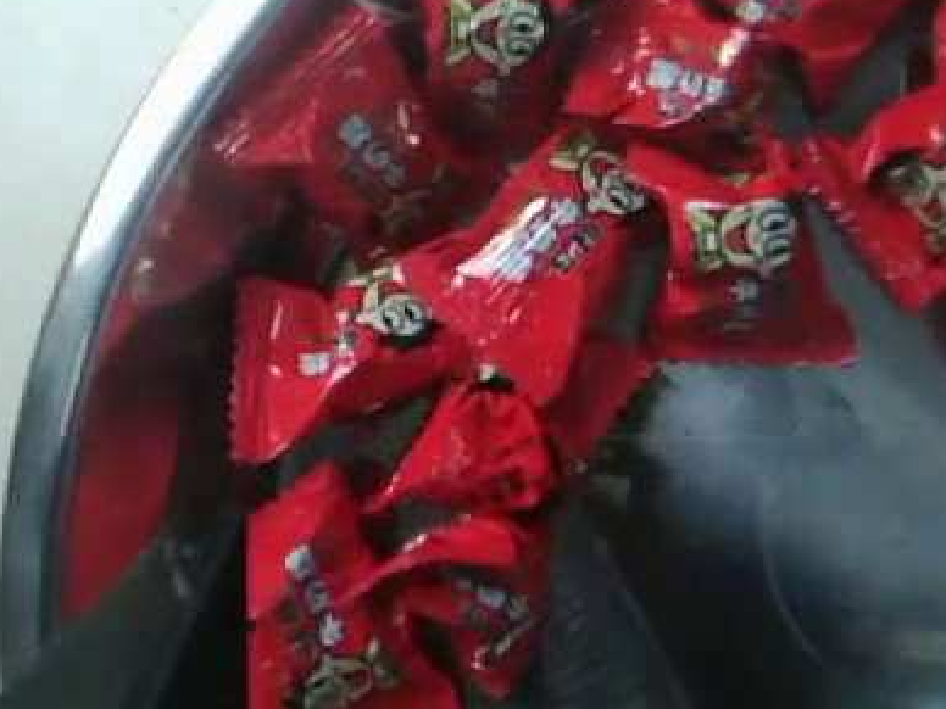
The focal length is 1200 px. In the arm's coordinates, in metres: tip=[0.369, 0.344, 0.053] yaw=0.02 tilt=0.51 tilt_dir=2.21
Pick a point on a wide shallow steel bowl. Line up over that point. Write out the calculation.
Wide shallow steel bowl: at (125, 196)
Where the gripper would land: (499, 521)
Offset right in the image ≈ -0.050 m
Offset up in the image ≈ 0.043 m
Image right, in the arm's axes = (cos(yaw), sin(yaw)) = (cos(0.02), sin(0.02)) = (1.000, 0.020)
Image up, in the arm's axes = (-sin(yaw), cos(yaw)) = (-0.020, 1.000)
Move = offset right × image right + offset up × image up = -0.050 × (1.000, 0.020) + 0.043 × (-0.020, 1.000) = (-0.051, 0.042) m
Target = tip + move = (0.369, 0.344) + (-0.051, 0.042) = (0.318, 0.386) m
Length of the move = √((-0.051)² + 0.042²) = 0.066 m
Lined up before moving (within 0.02 m)? 0.066 ≥ 0.02, so no
